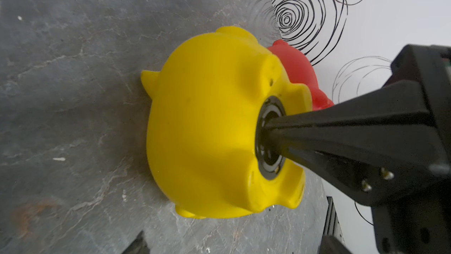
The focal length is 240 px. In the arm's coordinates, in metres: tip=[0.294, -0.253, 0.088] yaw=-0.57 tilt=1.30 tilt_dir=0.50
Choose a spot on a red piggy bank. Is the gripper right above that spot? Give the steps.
Red piggy bank: pixel (295, 65)
Where the gripper would land: (104, 247)
Offset right in the picture ≈ 0.127 m
Offset up in the picture ≈ 0.176 m
Picture right, in the arm's axes = (cos(yaw), sin(yaw)) = (cos(-0.57), sin(-0.57)) = (0.842, -0.540)
Picture up, in the arm's axes = (-sin(yaw), cos(yaw)) = (0.540, 0.842)
Move = offset right × picture right + offset up × picture up = 0.127 × (0.842, -0.540) + 0.176 × (0.540, 0.842) = (0.202, 0.080) m
New position = tip + move = (0.294, -0.253) + (0.202, 0.080) = (0.496, -0.173) m
Length of the move = √(0.202² + 0.080²) = 0.217 m
Lined up (within 0.02 m)? 0.217 ≥ 0.02, so no
